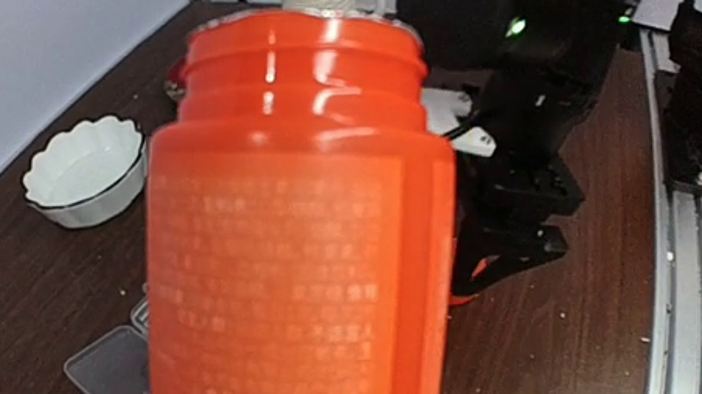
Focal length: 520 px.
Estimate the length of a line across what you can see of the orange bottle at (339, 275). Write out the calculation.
True size ≈ 4.6 cm
Endpoints: (148, 275), (449, 275)
Size in pixels = 449 - 148 = 301 px
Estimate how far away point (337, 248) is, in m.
0.065
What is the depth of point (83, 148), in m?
0.556
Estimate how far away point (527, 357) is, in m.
0.323
